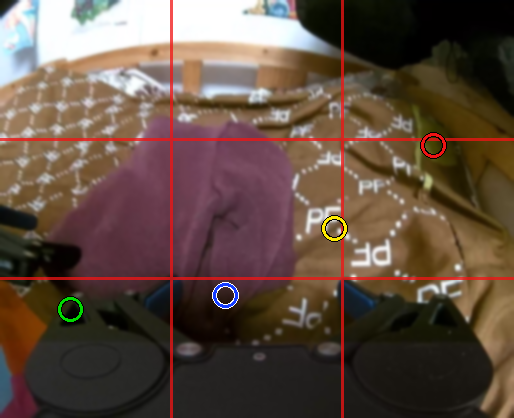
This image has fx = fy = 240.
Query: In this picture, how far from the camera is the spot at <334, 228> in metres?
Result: 0.219 m
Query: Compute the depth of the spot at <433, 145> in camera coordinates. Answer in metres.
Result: 0.273 m
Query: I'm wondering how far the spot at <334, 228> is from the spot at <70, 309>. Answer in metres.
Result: 0.210 m
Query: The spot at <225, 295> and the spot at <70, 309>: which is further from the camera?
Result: the spot at <225, 295>
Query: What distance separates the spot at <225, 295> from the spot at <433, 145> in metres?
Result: 0.342 m
